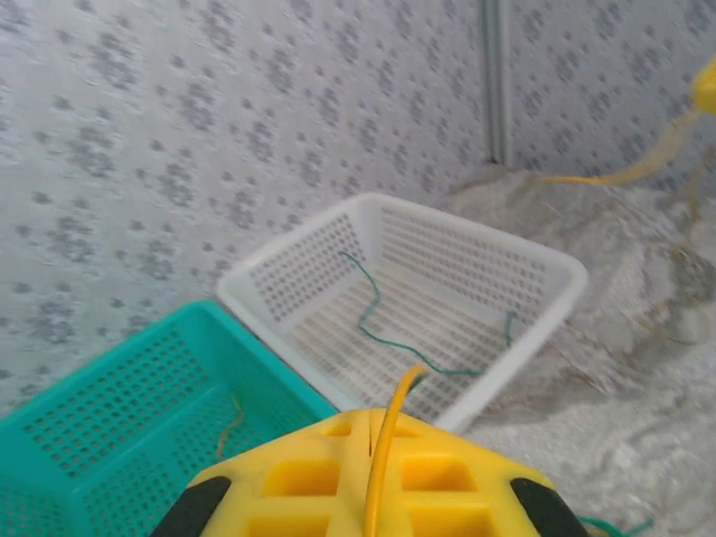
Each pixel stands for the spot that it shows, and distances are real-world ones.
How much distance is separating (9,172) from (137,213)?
0.361 feet

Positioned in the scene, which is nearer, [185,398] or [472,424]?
[472,424]

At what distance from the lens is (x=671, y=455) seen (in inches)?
14.32

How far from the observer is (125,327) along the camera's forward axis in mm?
485

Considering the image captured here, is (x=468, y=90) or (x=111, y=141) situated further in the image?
(x=468, y=90)

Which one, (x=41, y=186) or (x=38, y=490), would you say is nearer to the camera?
(x=41, y=186)

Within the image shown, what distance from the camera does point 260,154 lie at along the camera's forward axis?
1.769ft

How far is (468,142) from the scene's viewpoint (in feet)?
2.750

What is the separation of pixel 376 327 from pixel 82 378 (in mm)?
326

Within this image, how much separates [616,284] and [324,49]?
467 millimetres

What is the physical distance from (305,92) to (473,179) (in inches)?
15.15

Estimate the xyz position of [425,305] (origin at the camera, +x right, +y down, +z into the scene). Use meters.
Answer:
(0.080, 0.047, 0.565)

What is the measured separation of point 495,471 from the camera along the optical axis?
6.5cm

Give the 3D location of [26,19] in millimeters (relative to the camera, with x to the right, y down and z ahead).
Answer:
(-275, -203, 355)

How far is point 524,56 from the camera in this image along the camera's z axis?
2.492 feet

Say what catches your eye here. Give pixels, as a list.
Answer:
- yellow cable [386,449]

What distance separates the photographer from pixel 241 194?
1.759 ft

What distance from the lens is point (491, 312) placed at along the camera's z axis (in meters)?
0.521
